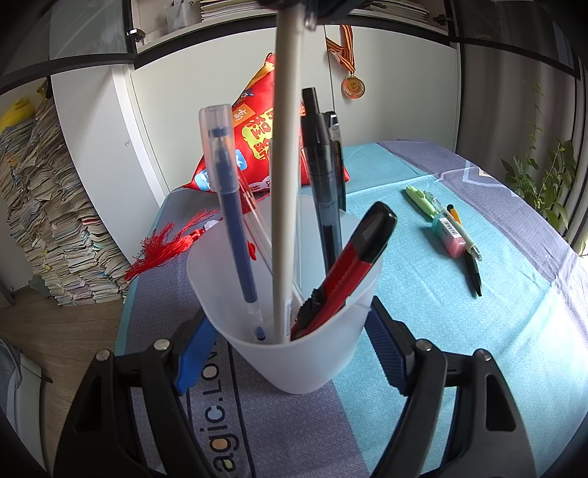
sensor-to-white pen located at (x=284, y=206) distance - 5.5 cm.
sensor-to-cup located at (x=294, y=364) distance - 7.6 cm.
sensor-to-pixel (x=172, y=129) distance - 48.1 cm.
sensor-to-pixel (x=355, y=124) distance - 58.0 cm.
